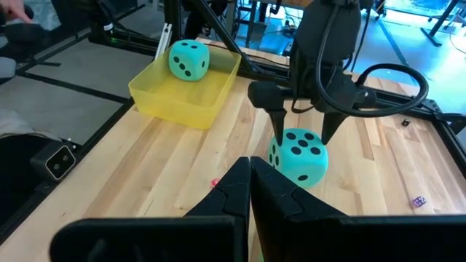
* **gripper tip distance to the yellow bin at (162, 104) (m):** 0.40
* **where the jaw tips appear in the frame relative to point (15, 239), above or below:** above
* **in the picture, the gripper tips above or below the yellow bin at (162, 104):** below
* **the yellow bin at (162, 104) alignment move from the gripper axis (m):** left by 0.15, down by 0.06
